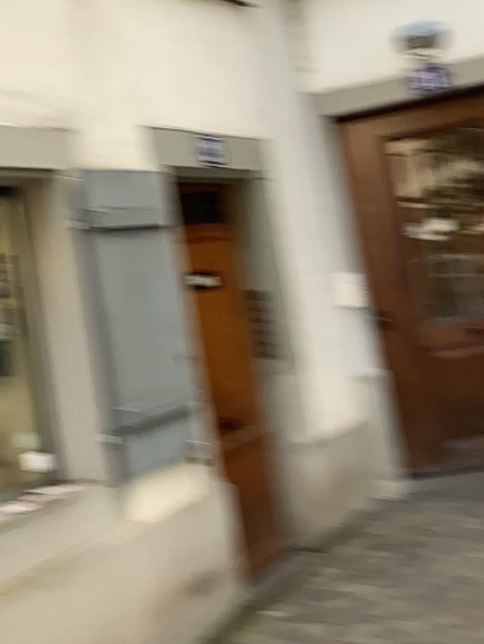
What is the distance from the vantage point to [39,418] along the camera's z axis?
191 inches

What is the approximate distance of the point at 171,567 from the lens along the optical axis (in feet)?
16.2

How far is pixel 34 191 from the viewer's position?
4.68m

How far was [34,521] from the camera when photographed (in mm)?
4143

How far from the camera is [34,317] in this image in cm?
478

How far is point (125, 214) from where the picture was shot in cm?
483
